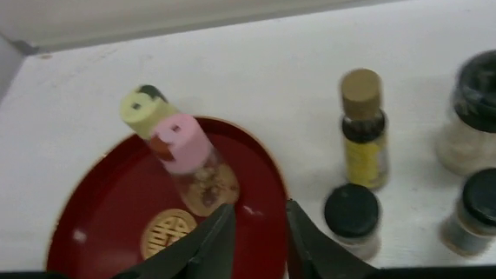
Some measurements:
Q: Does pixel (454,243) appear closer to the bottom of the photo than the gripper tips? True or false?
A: True
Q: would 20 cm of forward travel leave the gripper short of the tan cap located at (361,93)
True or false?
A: False
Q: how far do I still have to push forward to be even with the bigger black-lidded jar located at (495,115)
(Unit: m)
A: About 0.101 m
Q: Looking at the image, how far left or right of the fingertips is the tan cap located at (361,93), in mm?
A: 67 mm right
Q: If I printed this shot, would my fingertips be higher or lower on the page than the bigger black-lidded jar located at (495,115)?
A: Lower
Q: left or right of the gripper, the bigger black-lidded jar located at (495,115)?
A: Right
